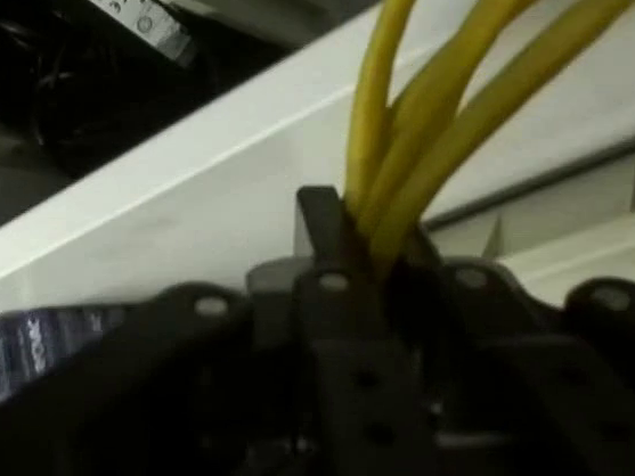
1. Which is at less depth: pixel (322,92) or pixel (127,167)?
Pixel (322,92).
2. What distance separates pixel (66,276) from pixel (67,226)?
Approx. 0.046 m.
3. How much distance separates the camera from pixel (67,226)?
Approx. 0.284 m.
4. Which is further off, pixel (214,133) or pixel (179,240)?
Pixel (179,240).
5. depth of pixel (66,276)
Approx. 0.324 m.
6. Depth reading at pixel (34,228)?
Approx. 0.295 m.
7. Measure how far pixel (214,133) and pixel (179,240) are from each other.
Approx. 0.081 m.
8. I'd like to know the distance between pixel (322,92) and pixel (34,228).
Approx. 0.129 m.
